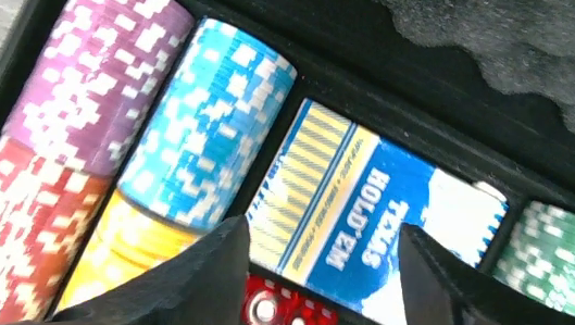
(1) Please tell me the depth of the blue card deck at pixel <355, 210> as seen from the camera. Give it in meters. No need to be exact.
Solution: 0.18 m
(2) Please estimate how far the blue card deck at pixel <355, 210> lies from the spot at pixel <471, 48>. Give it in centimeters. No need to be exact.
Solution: 7 cm
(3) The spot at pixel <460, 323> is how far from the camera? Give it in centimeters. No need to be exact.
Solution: 8 cm
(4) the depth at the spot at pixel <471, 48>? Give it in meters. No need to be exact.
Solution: 0.15 m
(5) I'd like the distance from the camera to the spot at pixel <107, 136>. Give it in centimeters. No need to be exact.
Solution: 17 cm
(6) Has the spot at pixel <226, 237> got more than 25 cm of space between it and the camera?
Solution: No
